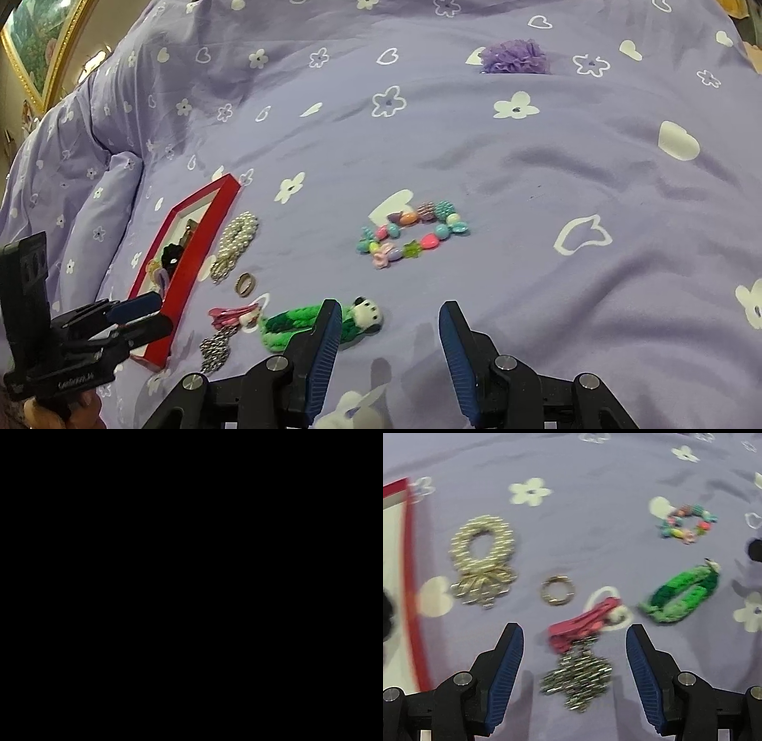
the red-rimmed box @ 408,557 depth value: 18.8 cm
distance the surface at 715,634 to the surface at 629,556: 10.2 cm
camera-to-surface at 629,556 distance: 22.3 cm
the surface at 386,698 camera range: 6.4 cm
